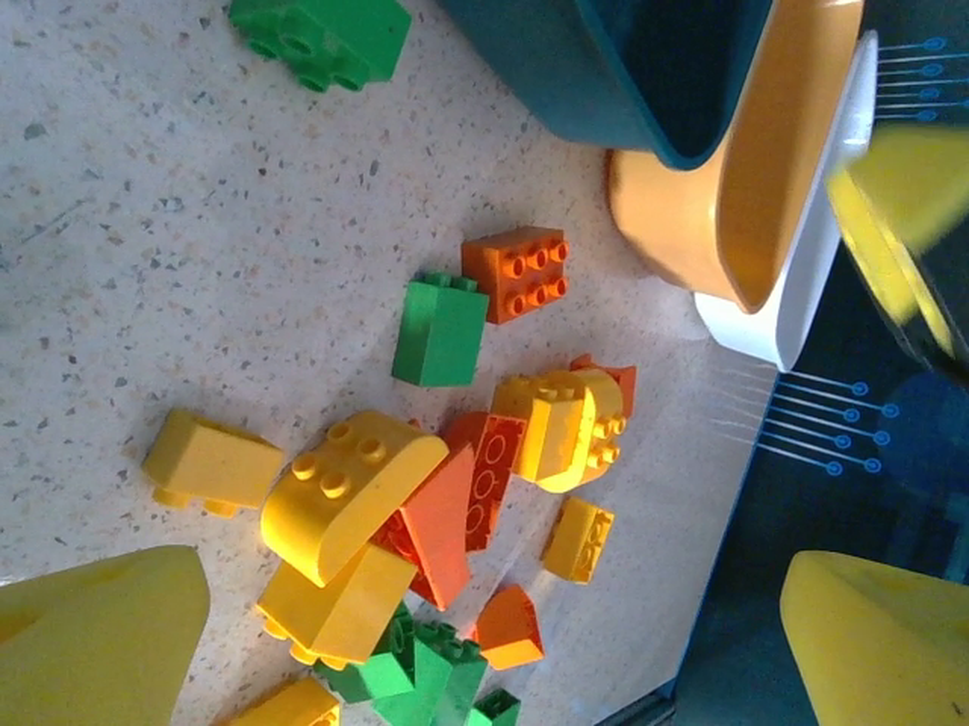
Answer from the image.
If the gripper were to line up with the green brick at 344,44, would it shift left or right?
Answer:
Confirmed: left.
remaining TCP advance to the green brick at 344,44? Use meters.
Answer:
About 0.10 m along the axis.
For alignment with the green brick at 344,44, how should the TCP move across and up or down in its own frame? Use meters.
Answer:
Move the gripper 0.04 m to the left and 0.08 m up.
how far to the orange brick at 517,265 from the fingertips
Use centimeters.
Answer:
approx 16 cm
